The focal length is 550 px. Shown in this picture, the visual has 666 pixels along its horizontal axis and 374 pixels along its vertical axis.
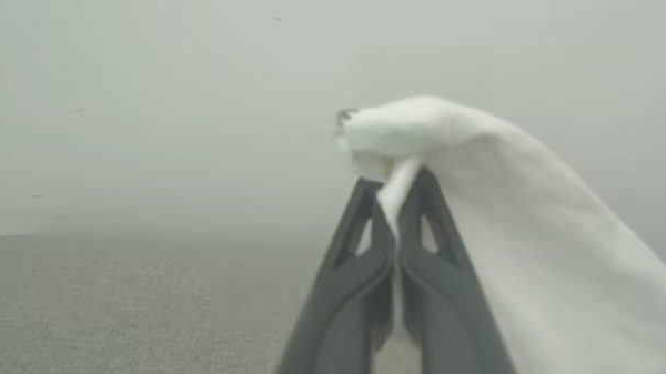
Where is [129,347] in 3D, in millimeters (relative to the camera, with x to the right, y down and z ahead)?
(-129, 103, 384)

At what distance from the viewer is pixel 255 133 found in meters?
0.636

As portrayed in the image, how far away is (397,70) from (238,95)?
0.177 m

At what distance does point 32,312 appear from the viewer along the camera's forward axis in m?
0.418

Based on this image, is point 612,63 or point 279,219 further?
point 279,219

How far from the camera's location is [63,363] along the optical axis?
0.373m

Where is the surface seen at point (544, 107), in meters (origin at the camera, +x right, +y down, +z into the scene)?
(0.241, -0.092, 0.595)

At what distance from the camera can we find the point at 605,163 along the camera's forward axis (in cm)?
62.5

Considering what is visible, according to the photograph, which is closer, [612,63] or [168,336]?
[168,336]

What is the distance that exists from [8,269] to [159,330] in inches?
6.10

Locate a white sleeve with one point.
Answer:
(491, 204)

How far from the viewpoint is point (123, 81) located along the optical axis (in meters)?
0.619

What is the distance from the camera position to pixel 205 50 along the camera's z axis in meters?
0.595

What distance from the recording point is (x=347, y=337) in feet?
0.226

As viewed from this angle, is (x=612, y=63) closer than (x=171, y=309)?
No

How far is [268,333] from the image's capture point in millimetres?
397

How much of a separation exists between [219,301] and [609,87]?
46.7 centimetres

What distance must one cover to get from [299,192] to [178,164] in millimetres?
141
